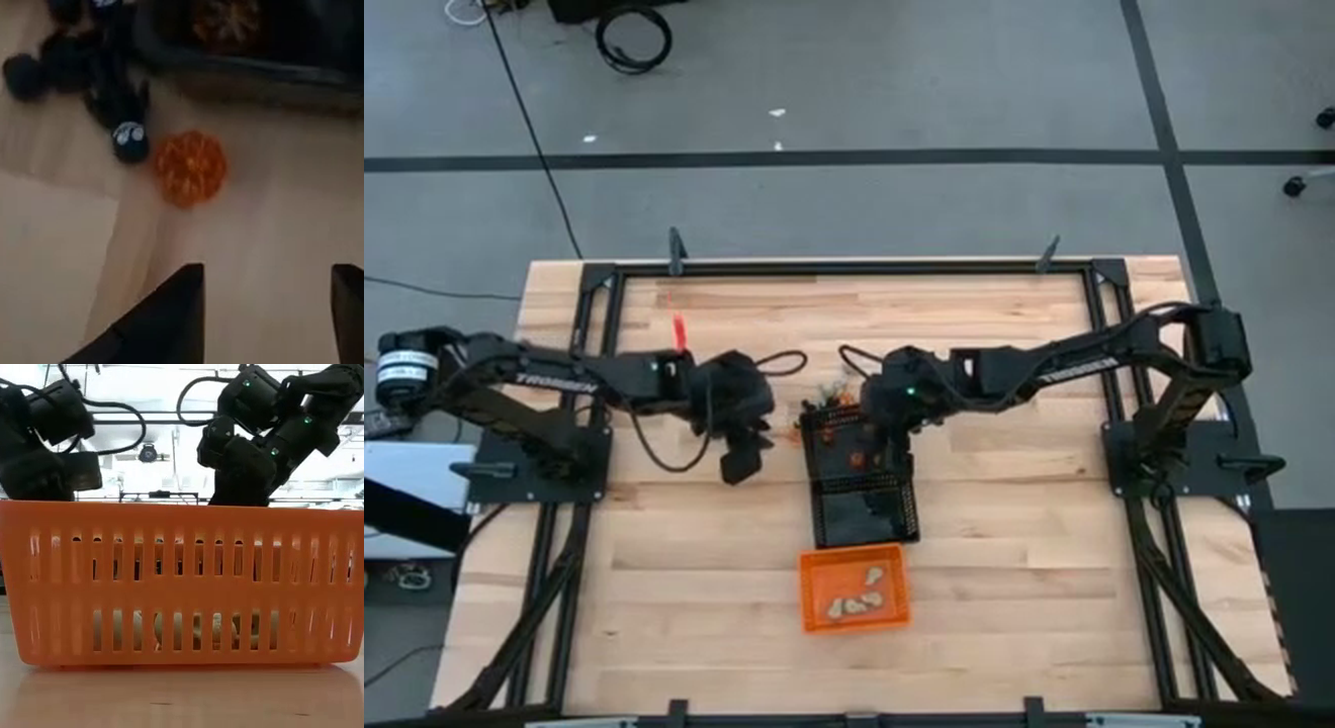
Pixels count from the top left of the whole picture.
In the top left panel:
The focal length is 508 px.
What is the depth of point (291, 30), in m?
0.186
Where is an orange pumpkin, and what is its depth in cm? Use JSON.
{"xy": [189, 164], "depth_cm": 16.6}
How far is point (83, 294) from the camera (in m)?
0.155
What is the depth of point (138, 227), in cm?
16.3
